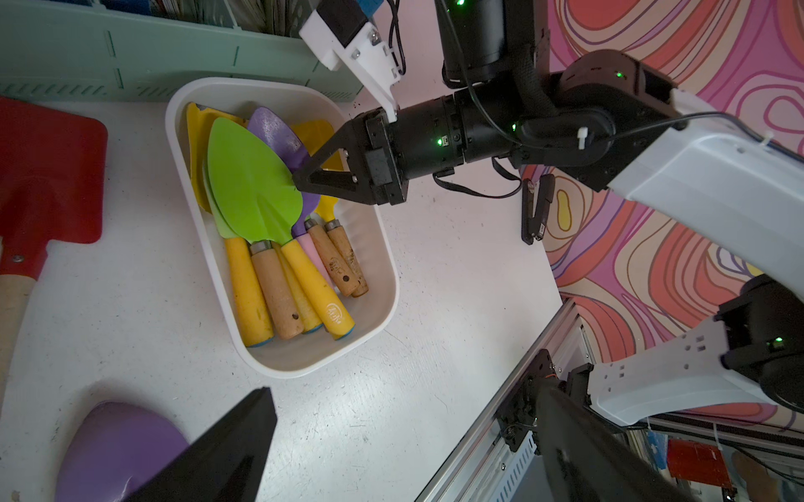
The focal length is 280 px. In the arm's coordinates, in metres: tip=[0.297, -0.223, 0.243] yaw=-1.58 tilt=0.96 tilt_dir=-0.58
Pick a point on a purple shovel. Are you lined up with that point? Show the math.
Purple shovel: at (113, 447)
Going straight down, the gripper lands at: (275, 367)
Error right in the picture ≈ -0.088 m
Error up in the picture ≈ -0.049 m
Picture right, in the arm's axes = (cos(yaw), sin(yaw)) = (cos(-1.58), sin(-1.58)) = (-0.009, -1.000)
Picture up, in the arm's axes = (-sin(yaw), cos(yaw)) = (1.000, -0.009)
Move = error right × picture right + error up × picture up = -0.088 × (-0.009, -1.000) + (-0.049) × (1.000, -0.009) = (-0.048, 0.088) m
Goal = tip + move = (0.297, -0.223) + (-0.048, 0.088) = (0.249, -0.135) m
Length of the move = √((-0.048)² + 0.088²) = 0.100 m
Lined up (within 0.02 m)? 0.100 ≥ 0.02, so no
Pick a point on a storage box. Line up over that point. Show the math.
Storage box: at (305, 370)
Going straight down, the gripper lands at: (275, 367)
Error right in the picture ≈ 0.023 m
Error up in the picture ≈ -0.004 m
Picture right, in the arm's axes = (cos(yaw), sin(yaw)) = (cos(-1.58), sin(-1.58)) = (-0.009, -1.000)
Picture up, in the arm's axes = (-sin(yaw), cos(yaw)) = (1.000, -0.009)
Move = error right × picture right + error up × picture up = 0.023 × (-0.009, -1.000) + (-0.004) × (1.000, -0.009) = (-0.004, -0.023) m
Goal = tip + move = (0.297, -0.223) + (-0.004, -0.023) = (0.293, -0.246) m
Length of the move = √((-0.004)² + (-0.023)²) = 0.023 m
Lined up before moving (within 0.02 m)? 0.023 ≥ 0.02, so no
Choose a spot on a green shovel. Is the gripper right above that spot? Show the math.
Green shovel: at (251, 182)
Going straight down, the gripper lands at: (275, 367)
Error right in the picture ≈ -0.034 m
Error up in the picture ≈ 0.145 m
Picture right, in the arm's axes = (cos(yaw), sin(yaw)) = (cos(-1.58), sin(-1.58)) = (-0.009, -1.000)
Picture up, in the arm's axes = (-sin(yaw), cos(yaw)) = (1.000, -0.009)
Move = error right × picture right + error up × picture up = -0.034 × (-0.009, -1.000) + 0.145 × (1.000, -0.009) = (0.145, 0.033) m
Goal = tip + move = (0.297, -0.223) + (0.145, 0.033) = (0.442, -0.190) m
Length of the move = √(0.145² + 0.033²) = 0.149 m
Lined up (within 0.02 m)? 0.149 ≥ 0.02, so no
